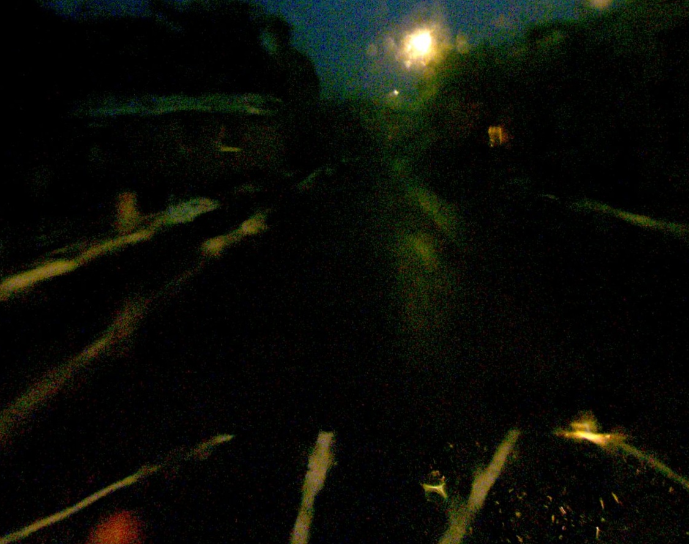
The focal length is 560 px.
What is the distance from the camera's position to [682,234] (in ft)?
30.2

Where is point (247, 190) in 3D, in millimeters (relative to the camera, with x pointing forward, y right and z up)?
(19430, -3512, 2871)

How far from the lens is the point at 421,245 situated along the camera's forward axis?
29.4 ft

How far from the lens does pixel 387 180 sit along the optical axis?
23218 millimetres

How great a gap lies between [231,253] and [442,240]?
3.42 meters

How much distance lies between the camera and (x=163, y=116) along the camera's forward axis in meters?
19.3

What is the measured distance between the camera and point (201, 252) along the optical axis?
8454 mm

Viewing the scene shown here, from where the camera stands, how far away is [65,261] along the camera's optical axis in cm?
707

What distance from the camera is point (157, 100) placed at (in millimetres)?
19859

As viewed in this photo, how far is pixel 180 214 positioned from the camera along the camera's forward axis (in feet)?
47.3

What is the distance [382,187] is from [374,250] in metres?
11.5

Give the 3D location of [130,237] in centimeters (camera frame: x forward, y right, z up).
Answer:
(905, -353, 57)

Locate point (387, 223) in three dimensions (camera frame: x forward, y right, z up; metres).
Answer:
(11.51, 0.82, 1.03)

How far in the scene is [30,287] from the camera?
20.6 feet
